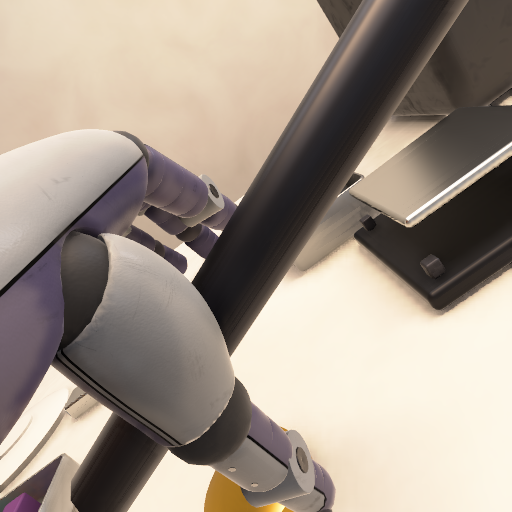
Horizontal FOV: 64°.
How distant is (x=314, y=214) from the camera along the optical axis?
4.07 inches

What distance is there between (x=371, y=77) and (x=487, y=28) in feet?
1.749

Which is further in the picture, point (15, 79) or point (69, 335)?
point (15, 79)

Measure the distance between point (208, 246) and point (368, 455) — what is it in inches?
6.39

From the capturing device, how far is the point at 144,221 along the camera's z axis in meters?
2.035

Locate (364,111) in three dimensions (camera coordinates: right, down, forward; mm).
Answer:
(25, -34, 95)

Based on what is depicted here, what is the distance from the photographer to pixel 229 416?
0.328ft

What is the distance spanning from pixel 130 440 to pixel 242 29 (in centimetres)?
199.2

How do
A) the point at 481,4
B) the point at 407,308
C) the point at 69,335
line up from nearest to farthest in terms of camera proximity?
the point at 69,335 → the point at 407,308 → the point at 481,4

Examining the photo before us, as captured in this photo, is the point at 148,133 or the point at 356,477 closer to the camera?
the point at 356,477

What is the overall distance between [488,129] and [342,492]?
292mm

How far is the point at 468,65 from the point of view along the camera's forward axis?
508 millimetres

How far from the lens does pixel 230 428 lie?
3.93 inches

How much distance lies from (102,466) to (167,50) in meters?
1.973

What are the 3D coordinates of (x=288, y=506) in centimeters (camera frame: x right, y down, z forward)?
(1.1, 8.1, 13.2)

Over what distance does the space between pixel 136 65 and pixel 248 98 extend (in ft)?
1.700

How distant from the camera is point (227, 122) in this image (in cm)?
192.3

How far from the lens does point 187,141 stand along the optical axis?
6.343 feet

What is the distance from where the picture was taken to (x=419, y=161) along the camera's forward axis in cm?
36.6

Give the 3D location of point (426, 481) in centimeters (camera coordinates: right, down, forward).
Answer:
(9.1, 12.0, 21.6)

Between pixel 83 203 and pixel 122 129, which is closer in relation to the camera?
pixel 83 203

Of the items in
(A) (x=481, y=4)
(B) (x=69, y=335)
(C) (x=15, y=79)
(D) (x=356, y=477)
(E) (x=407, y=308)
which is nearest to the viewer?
(B) (x=69, y=335)

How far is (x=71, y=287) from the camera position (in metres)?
0.075
